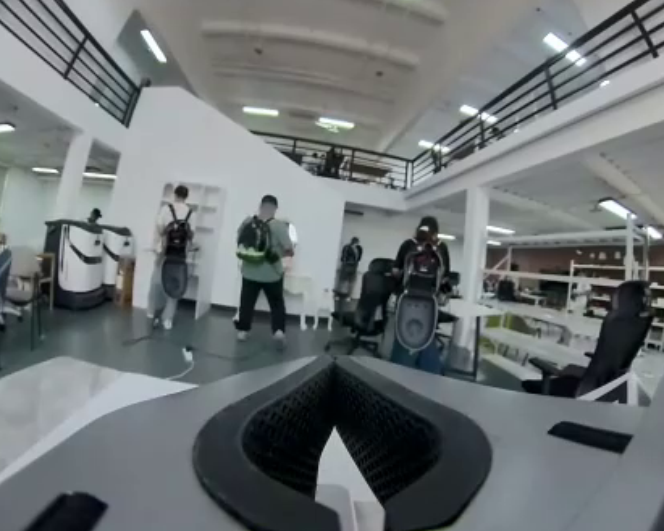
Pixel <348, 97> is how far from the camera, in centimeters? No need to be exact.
Looks like 611 centimeters.
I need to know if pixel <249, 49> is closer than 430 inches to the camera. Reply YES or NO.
YES.
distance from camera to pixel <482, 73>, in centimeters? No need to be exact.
Looks like 417 centimeters.
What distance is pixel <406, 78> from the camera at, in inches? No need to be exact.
Somewhere near 198 inches.
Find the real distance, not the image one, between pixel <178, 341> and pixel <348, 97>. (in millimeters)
It's about 7180 millimeters.
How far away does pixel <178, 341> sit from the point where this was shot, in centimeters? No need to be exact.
Estimated at 222 centimeters.
